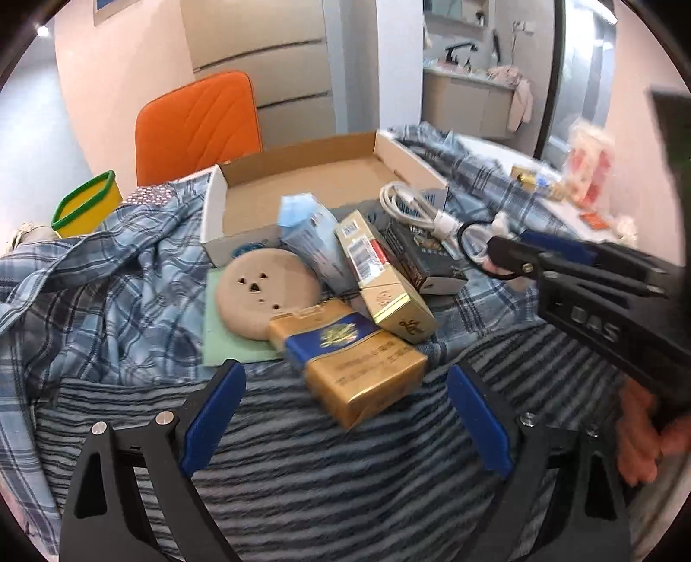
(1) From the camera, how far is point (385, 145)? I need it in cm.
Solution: 33.5 cm
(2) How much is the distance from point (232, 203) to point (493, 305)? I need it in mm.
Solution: 316 mm
